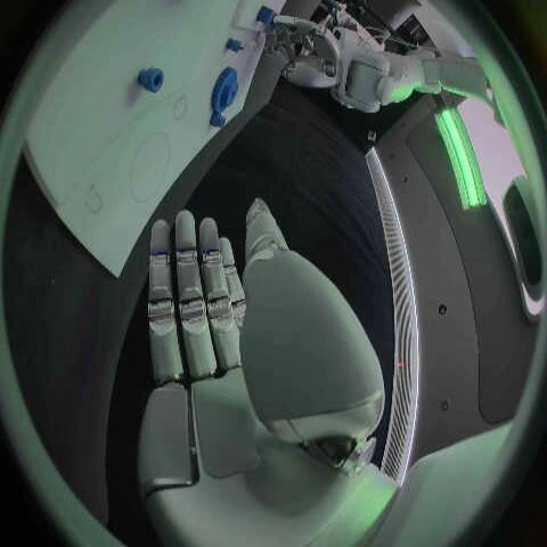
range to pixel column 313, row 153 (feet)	4.1
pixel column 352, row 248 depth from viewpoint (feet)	3.7
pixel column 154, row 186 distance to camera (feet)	0.4
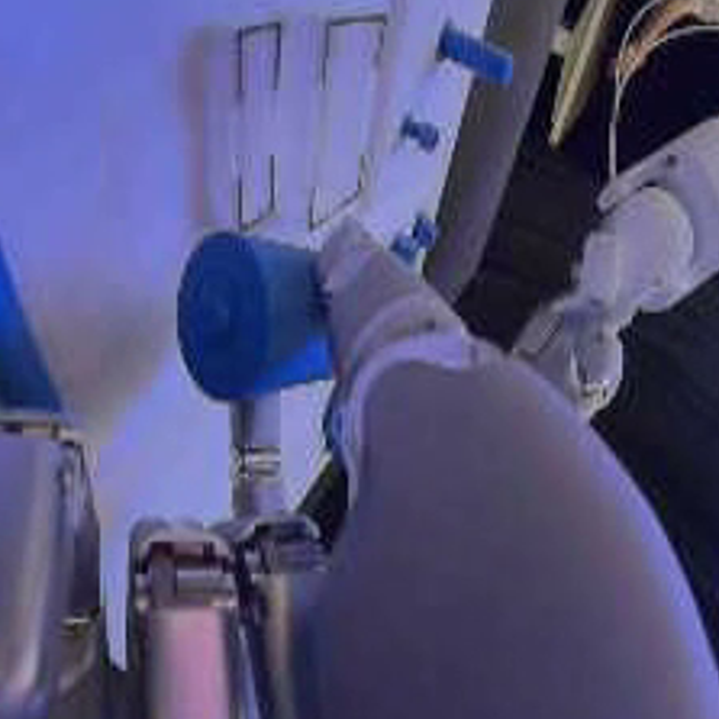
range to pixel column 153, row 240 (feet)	0.4
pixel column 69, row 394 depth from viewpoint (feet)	0.4
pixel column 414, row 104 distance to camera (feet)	0.8
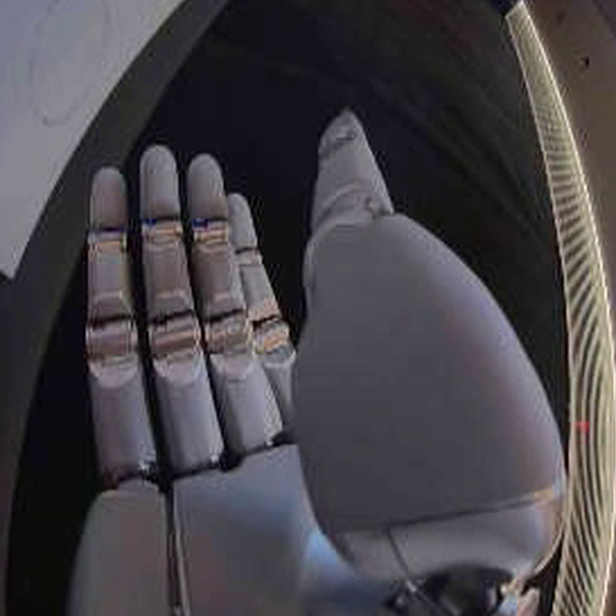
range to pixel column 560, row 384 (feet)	3.7
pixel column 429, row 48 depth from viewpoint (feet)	3.7
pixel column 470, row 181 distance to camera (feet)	3.5
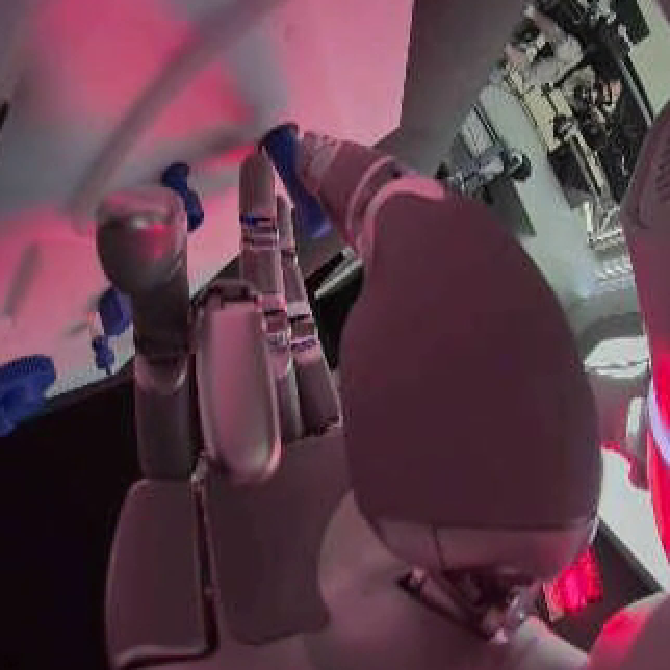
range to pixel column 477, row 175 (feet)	4.0
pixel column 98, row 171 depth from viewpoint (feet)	0.2
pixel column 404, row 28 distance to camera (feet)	0.3
